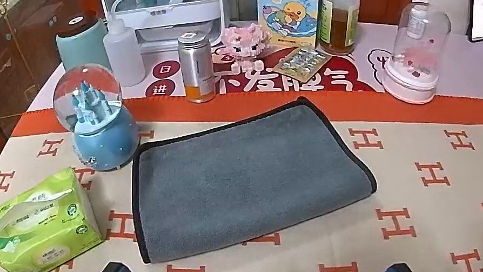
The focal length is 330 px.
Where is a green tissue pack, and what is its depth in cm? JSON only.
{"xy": [45, 226], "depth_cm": 32.8}
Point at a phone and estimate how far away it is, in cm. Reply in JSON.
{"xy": [479, 13], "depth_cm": 65.0}
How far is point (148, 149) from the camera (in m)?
0.46
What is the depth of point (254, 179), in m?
0.42
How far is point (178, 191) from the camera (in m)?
0.41
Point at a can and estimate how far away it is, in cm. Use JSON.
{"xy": [196, 67], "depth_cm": 49.1}
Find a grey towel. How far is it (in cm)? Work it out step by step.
Location: (245, 178)
Endpoints: (132, 212), (348, 147)
Size in pixels = √((348 − 132)² + (212 − 147)²) = 226 px
True size ≈ 29.2 cm
Depth = focal length × true size / size in pixels = 330 × 29.2 / 226 = 42.6 cm
